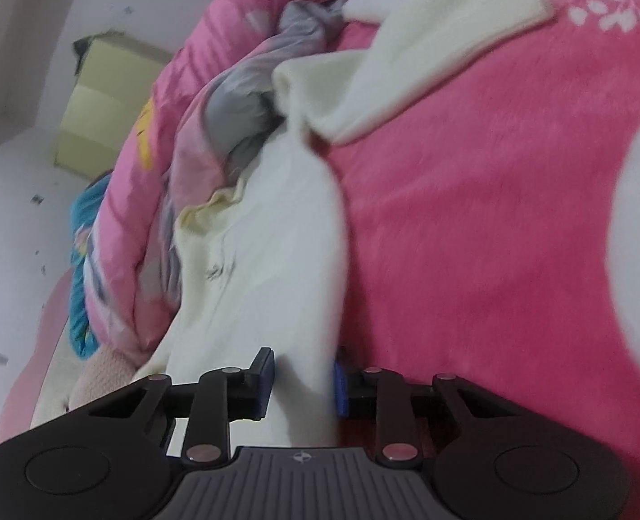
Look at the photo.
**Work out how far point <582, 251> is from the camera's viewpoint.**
0.081 meters

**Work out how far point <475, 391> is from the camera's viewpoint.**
0.080 meters

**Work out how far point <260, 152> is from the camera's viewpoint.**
0.531 meters

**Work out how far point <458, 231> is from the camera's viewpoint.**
0.132 meters

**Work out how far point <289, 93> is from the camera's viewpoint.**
0.350 meters

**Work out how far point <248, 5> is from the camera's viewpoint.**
0.465 meters

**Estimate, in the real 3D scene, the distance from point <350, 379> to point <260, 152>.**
0.495 meters

